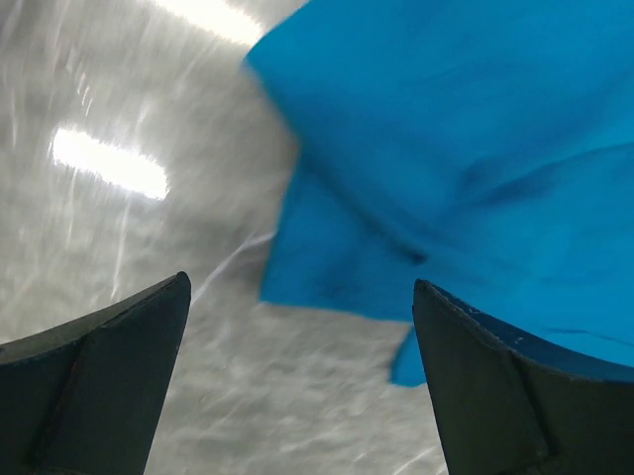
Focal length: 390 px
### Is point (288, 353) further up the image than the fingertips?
No

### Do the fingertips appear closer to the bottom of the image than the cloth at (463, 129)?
Yes

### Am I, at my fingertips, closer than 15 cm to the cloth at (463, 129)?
Yes

